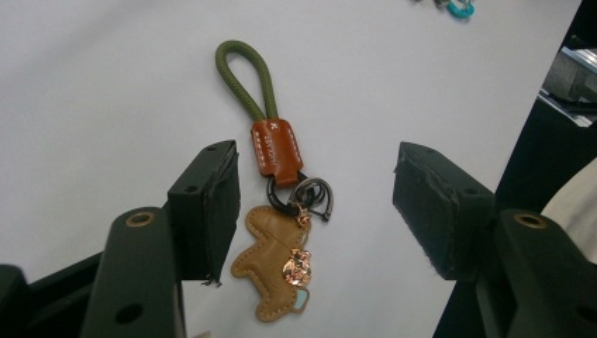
Question: What's the range from the camera to the point at 6,158 (inches)? Digits only.
Answer: 6

Question: Distance from camera: which is greater, the point at 565,255 or the point at 209,296?
Answer: point at 209,296

Question: i need the depth for the point at 196,272
[inches] Digits only.
Answer: 3

Question: Camera distance of the point at 490,83 (inches)? Digits only.
Answer: 10

Question: How far from the camera would you say the point at 330,119 is (inches)? Digits only.
Answer: 8

Question: Distance of the point at 252,161 from the lens (inches)? Digits only.
Answer: 7

Question: How far is it from the point at 565,255 over to the point at 6,158 (inches)? Digits only.
Answer: 9

